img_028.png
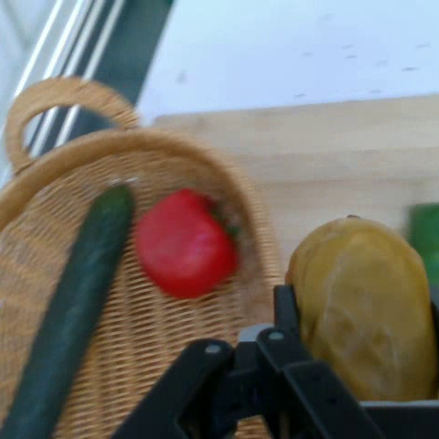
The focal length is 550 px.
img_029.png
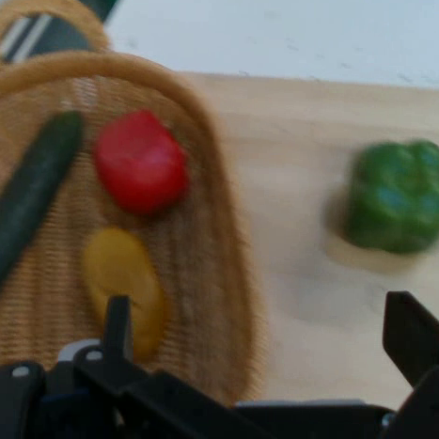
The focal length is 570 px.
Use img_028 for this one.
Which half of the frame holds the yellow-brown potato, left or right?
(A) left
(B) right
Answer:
(B) right
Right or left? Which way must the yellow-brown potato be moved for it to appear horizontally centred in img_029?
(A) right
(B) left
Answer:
(A) right
